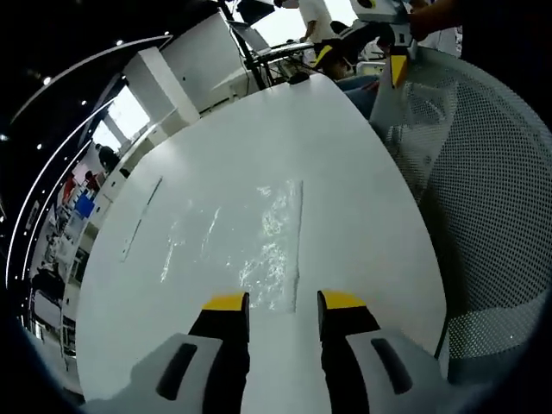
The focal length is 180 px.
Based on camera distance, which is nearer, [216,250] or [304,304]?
[304,304]

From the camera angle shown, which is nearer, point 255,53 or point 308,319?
point 308,319

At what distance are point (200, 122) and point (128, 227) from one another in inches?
22.97

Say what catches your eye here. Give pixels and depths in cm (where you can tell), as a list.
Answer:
- white table (345, 164): 24.7 cm
- clear zip bag (259, 237)

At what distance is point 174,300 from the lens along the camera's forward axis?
20.8 centimetres

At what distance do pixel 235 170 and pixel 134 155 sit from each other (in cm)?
330.6

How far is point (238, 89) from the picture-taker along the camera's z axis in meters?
1.96

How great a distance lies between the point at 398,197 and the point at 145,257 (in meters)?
0.45

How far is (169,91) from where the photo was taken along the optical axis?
2928 millimetres

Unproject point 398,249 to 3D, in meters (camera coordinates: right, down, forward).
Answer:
(0.118, 0.042, 0.153)

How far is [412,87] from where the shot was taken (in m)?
0.17

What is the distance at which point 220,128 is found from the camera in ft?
1.76

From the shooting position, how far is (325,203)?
22.0 cm

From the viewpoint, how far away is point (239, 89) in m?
1.96

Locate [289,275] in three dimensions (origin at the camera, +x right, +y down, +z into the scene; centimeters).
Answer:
(0.8, 7.1, 18.2)

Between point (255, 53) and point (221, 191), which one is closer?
point (221, 191)

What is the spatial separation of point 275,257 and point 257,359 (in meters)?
0.12

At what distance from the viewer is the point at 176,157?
0.56 meters
